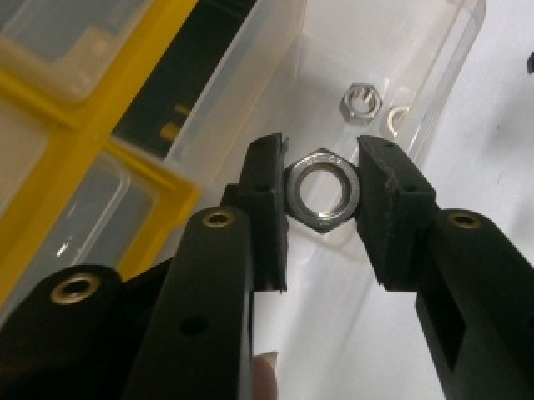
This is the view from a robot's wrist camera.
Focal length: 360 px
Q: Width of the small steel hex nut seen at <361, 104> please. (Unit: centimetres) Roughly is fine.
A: 2 cm
